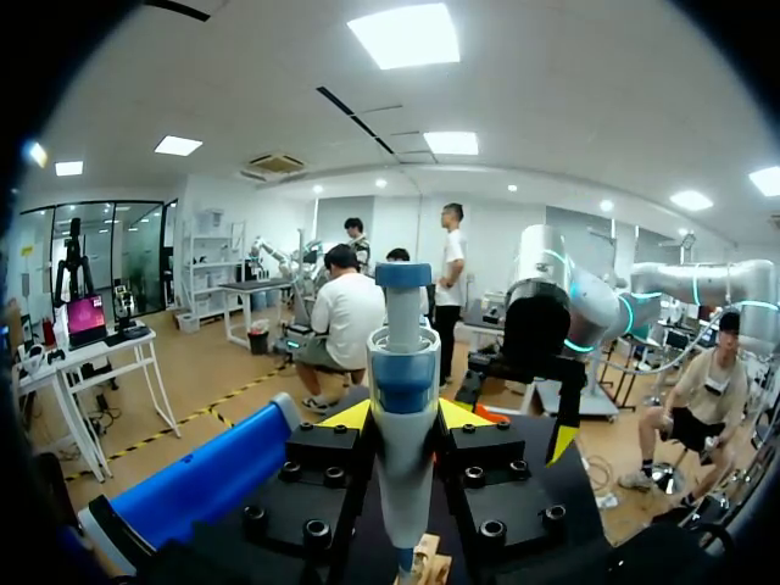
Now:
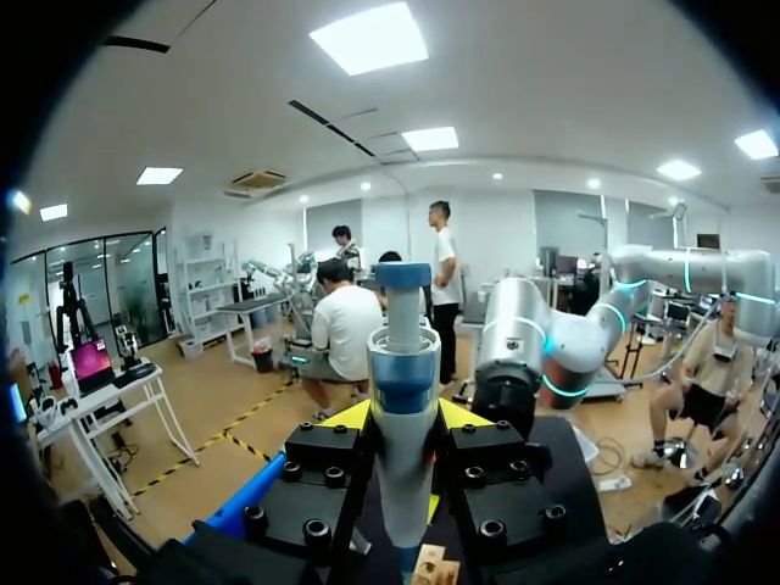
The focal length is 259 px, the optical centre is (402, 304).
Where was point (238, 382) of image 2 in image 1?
[230, 360]
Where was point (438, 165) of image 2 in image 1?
[455, 169]
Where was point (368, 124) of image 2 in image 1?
[392, 121]
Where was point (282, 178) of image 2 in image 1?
[299, 165]
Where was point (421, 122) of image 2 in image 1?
[444, 124]
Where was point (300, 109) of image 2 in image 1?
[327, 96]
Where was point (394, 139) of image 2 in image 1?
[415, 138]
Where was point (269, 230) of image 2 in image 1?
[280, 216]
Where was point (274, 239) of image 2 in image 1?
[284, 225]
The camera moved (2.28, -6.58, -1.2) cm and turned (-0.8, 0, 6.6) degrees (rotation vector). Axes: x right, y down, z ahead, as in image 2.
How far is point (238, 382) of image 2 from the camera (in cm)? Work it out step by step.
Same point in image 1: (230, 360)
Lens distortion: too large to triangulate
Depth by eye ≈ 242.0 cm
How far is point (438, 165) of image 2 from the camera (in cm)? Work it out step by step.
Same point in image 1: (455, 169)
Lens distortion: too large to triangulate
Depth by eye ≈ 336.6 cm
